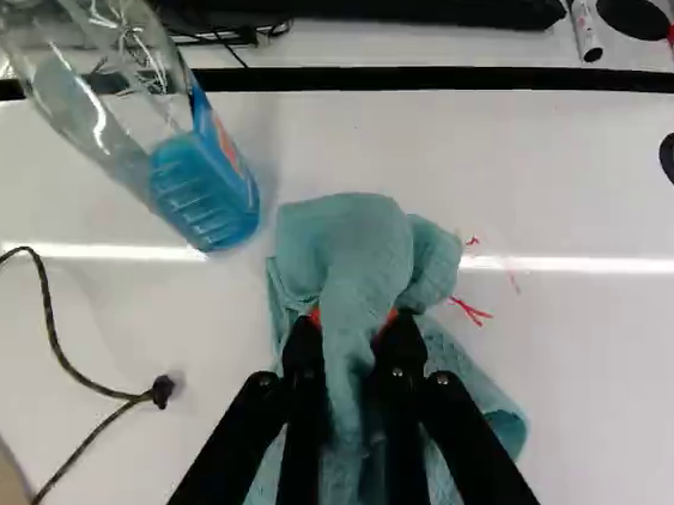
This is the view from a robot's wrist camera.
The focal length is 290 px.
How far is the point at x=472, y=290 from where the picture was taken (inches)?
Around 8.4 inches.
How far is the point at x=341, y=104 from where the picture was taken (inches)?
Around 11.3 inches.
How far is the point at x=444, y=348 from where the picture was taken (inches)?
Around 6.0 inches.
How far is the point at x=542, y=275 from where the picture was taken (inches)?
Around 8.4 inches.
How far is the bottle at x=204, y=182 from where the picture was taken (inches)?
Around 6.6 inches.
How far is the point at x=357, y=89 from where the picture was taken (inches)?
Around 11.7 inches.
